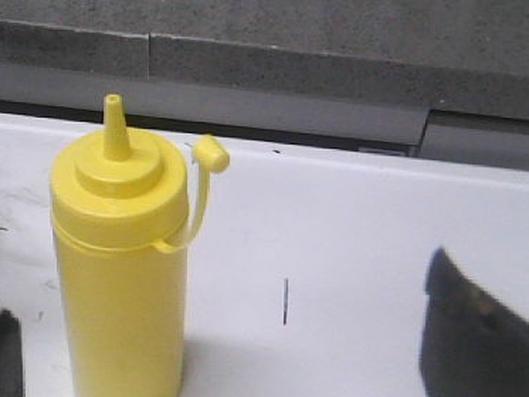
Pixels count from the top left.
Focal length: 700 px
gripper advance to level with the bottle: 171 mm
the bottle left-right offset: 39 mm left
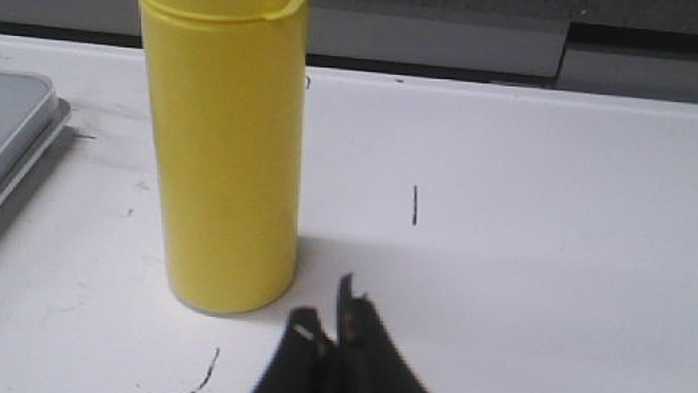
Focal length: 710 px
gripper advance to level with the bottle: 154 mm
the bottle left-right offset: 37 mm left
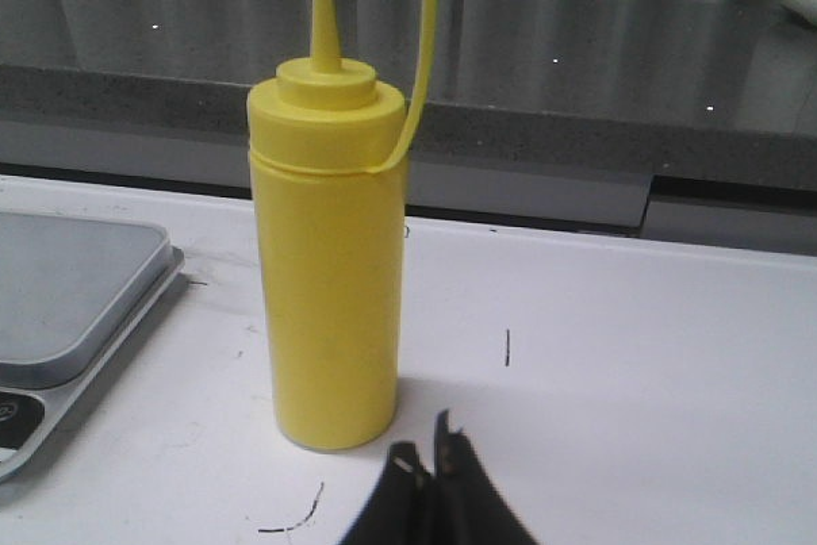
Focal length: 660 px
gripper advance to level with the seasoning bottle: 153 mm
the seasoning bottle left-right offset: 39 mm left
